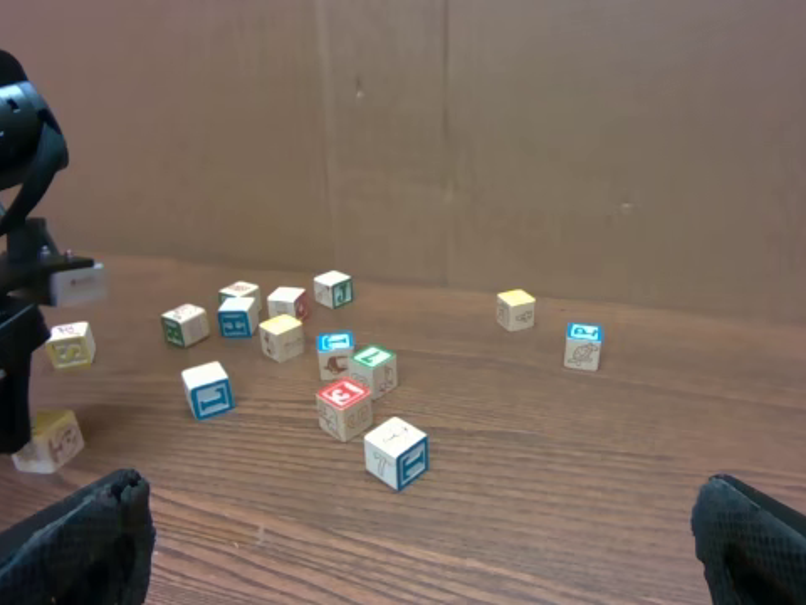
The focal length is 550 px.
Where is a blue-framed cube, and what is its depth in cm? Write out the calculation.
Pixel: (210, 390)
Edge pixels: (201, 366), (215, 414)
Apparent size = √((215 - 201)² + (414 - 366)²) = 50 px
Actual size ≈ 4.0 cm
Depth = focal length · actual size / apparent size = 550 · 4.0 / 50 = 44.0 cm
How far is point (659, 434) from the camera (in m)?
0.40
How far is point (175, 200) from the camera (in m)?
0.74
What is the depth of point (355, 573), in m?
0.30
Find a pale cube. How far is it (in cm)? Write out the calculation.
Pixel: (49, 441)
Edge pixels: (47, 410), (47, 473)
Apparent size = 473 - 410 = 63 px
Actual size ≈ 4.3 cm
Depth = focal length · actual size / apparent size = 550 · 4.3 / 63 = 37.5 cm
